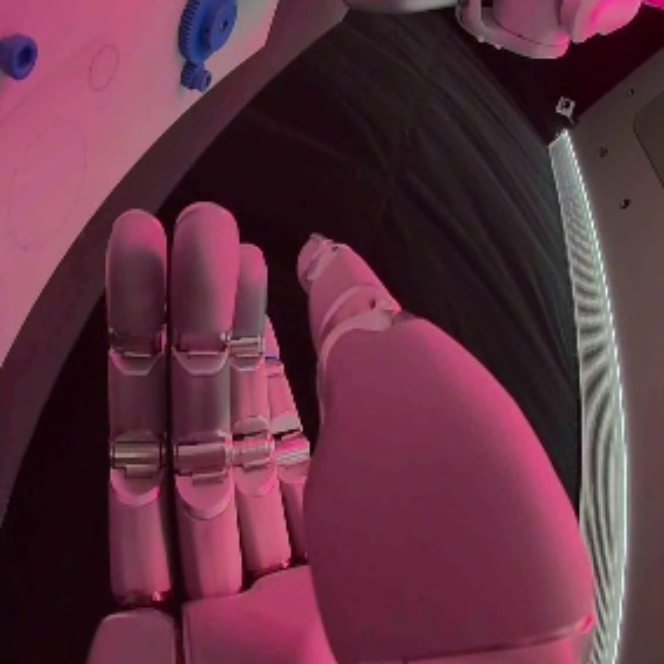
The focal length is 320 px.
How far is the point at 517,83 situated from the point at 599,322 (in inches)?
86.83

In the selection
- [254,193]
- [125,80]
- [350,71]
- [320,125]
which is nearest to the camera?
[125,80]

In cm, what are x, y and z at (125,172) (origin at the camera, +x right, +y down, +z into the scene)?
(-16.1, -10.4, 20.9)

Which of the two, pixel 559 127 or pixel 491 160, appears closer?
pixel 491 160

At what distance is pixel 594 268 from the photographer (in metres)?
1.47

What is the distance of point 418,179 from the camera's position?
0.96 m

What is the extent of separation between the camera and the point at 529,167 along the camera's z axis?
5.876ft

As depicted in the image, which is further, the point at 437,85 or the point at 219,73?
the point at 437,85

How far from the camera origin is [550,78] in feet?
7.48

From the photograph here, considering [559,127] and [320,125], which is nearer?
[320,125]

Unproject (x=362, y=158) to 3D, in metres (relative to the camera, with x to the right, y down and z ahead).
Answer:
(0.083, -0.391, 0.841)

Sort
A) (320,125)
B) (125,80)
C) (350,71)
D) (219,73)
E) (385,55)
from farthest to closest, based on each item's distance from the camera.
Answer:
(385,55), (350,71), (320,125), (219,73), (125,80)

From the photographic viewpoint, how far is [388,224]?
80.7 centimetres

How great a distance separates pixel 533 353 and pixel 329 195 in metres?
0.86

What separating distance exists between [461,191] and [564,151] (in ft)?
7.30

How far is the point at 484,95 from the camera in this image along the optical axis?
1857mm

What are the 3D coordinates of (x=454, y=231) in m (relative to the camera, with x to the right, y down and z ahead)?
(0.393, -0.270, 0.970)

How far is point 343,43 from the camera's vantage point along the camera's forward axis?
106.9cm

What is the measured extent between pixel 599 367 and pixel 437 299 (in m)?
1.08

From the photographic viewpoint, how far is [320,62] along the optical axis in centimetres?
92.6

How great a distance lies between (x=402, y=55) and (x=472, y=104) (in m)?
0.56

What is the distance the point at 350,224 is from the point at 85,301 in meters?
0.59

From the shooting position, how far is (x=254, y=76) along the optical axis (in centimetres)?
39.0
